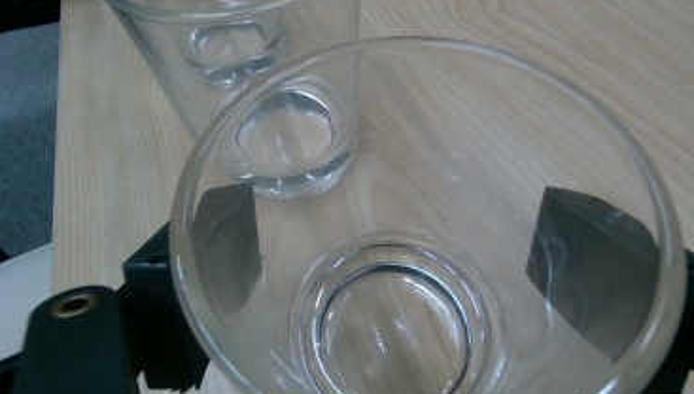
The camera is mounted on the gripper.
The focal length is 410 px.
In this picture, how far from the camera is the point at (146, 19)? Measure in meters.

Approximately 0.100 meters.

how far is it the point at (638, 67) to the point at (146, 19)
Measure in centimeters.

Approximately 21.7 centimeters.

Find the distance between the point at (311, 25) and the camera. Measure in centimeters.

Approximately 10.6 centimeters.

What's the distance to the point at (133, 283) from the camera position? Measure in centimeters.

Approximately 6.7 centimeters.

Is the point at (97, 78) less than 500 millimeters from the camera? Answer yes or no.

Yes.

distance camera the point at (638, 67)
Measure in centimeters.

Approximately 19.8 centimeters.

